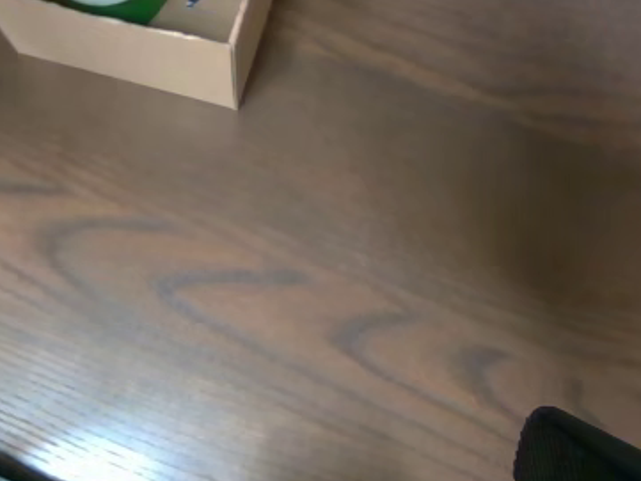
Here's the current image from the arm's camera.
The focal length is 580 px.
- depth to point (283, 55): 18.7 in.
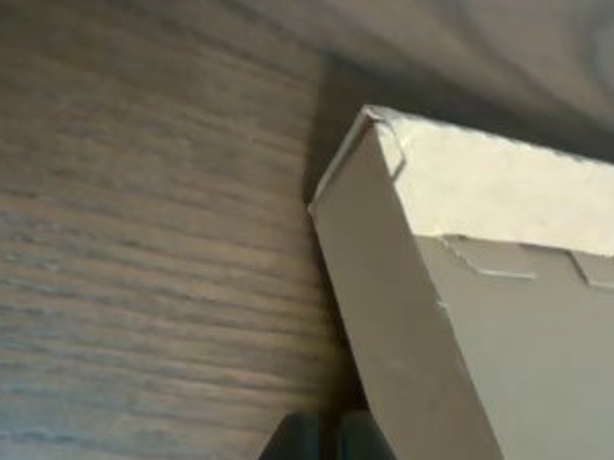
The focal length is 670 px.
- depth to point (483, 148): 7.8 in.
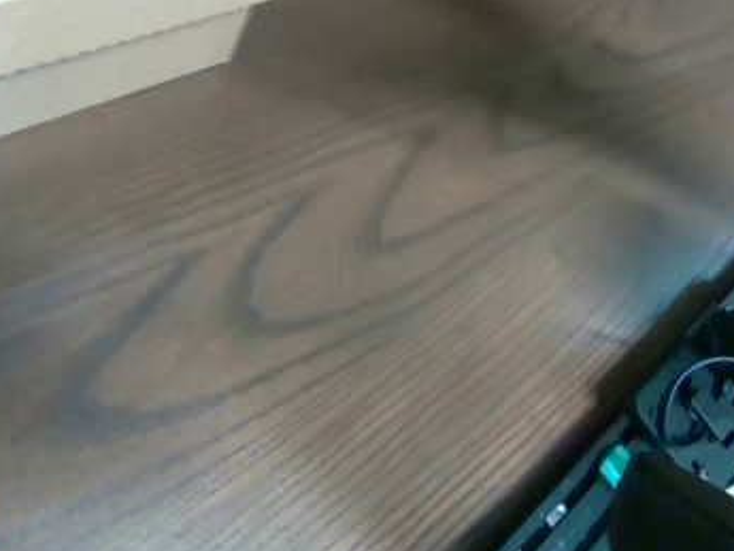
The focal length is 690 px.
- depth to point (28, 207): 12.8 in.
